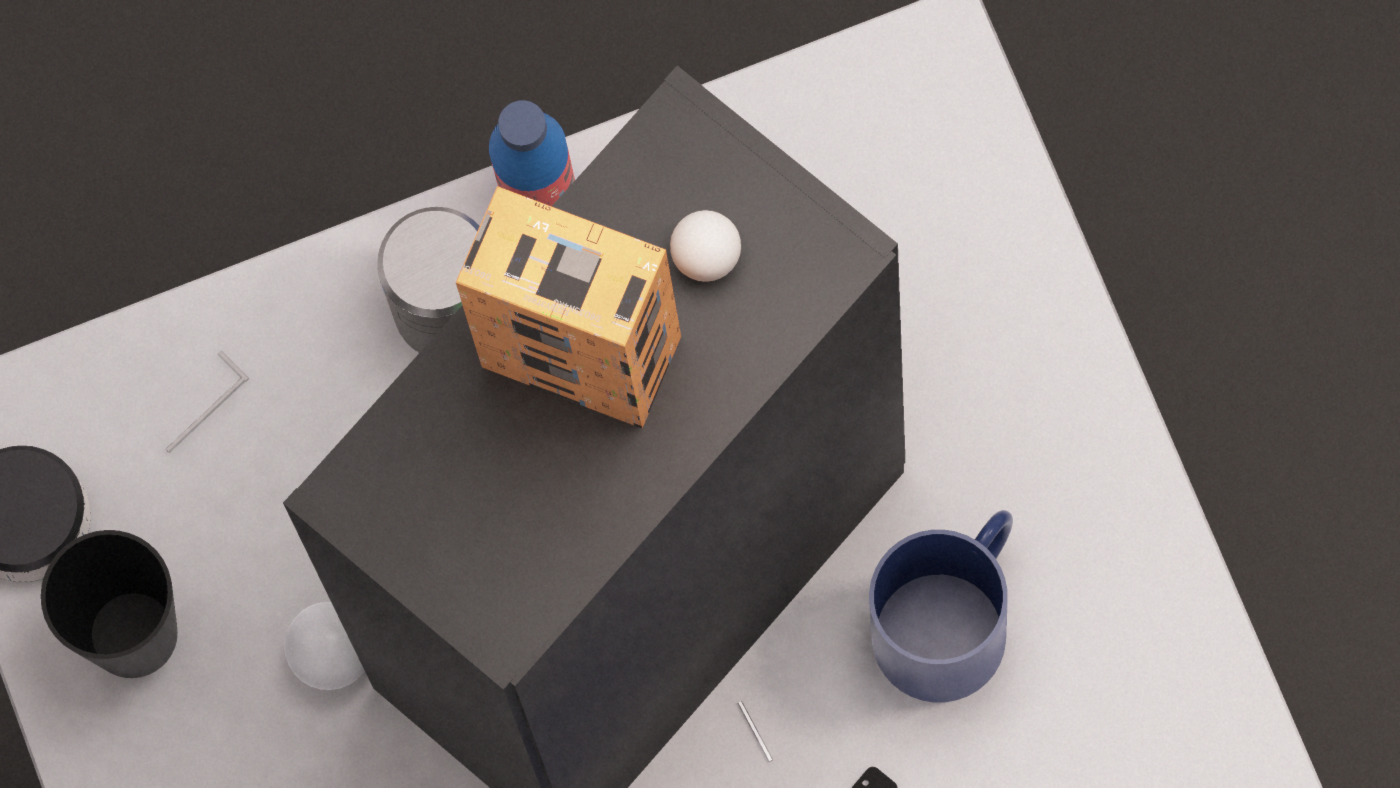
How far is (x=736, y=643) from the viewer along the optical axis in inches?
133.93

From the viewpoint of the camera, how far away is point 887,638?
10.936 ft

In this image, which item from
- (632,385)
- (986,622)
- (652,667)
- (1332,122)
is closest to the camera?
(632,385)

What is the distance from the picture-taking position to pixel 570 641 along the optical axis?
9.828ft

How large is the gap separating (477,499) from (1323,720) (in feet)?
4.68

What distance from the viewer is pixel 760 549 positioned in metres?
3.26

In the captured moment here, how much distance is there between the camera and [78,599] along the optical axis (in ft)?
11.26

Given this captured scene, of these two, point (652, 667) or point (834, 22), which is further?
point (834, 22)

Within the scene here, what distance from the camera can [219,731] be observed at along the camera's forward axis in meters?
3.45

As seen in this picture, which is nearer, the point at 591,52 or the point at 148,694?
the point at 148,694

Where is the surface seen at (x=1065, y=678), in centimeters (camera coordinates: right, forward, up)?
(23.5, 343.6, -18.3)

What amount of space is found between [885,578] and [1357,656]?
972 millimetres

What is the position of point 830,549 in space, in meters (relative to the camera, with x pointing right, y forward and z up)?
(0.084, 3.448, -0.100)

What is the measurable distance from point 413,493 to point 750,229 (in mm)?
242

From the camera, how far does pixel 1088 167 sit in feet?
14.39

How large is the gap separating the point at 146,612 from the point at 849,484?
47.6 cm

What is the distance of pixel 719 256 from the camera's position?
2981mm
